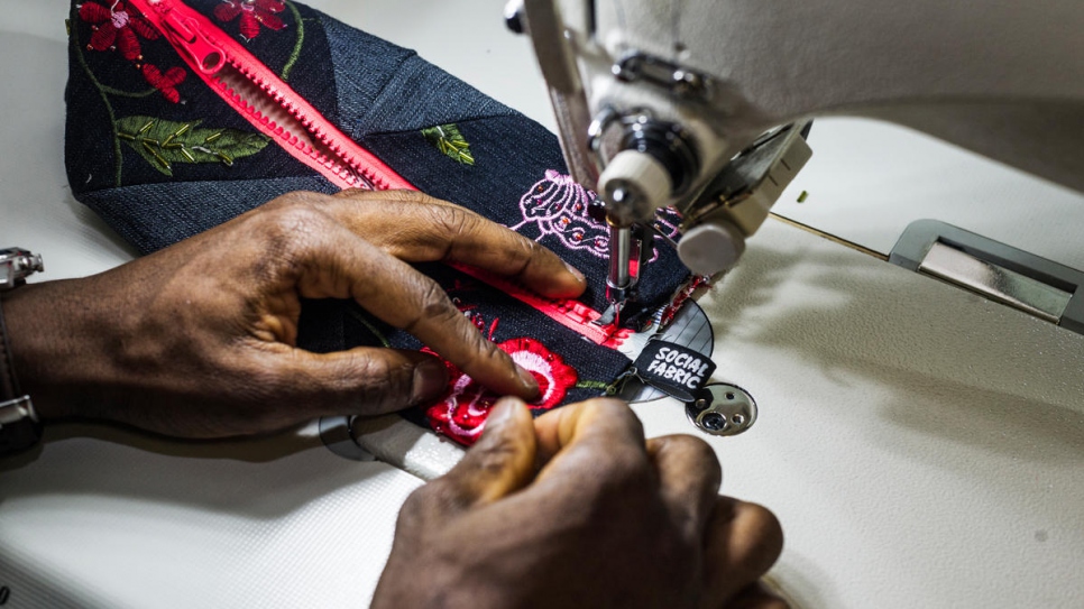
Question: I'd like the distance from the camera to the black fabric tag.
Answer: The camera depth at the black fabric tag is 37.2 centimeters.

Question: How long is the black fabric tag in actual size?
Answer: The maximum extent of the black fabric tag is roughly 2.3 centimeters.

